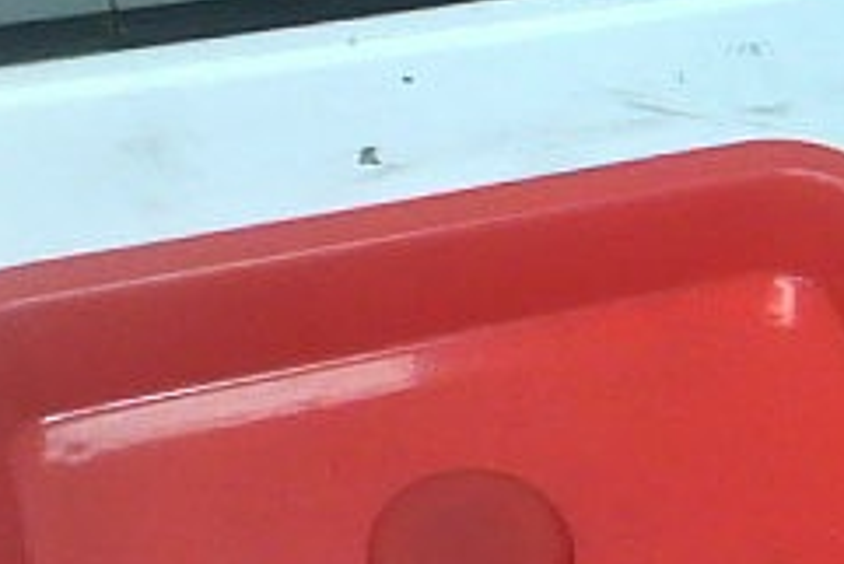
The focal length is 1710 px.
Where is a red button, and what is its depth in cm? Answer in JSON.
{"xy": [467, 548], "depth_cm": 31.6}
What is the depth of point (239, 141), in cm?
48.9
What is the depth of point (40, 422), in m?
0.413
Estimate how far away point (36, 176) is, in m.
0.472
